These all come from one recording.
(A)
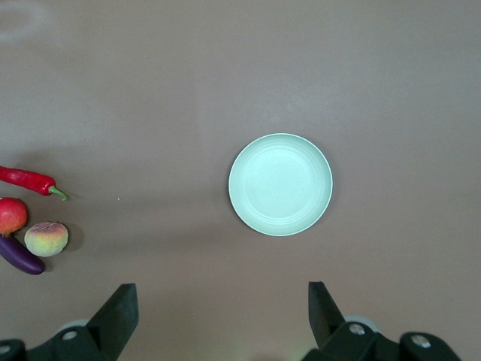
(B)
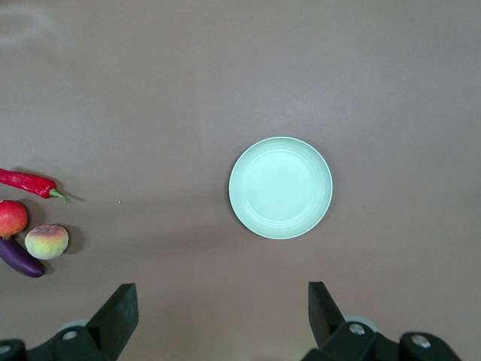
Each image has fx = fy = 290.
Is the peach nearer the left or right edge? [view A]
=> Left.
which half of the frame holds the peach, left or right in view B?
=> Left.
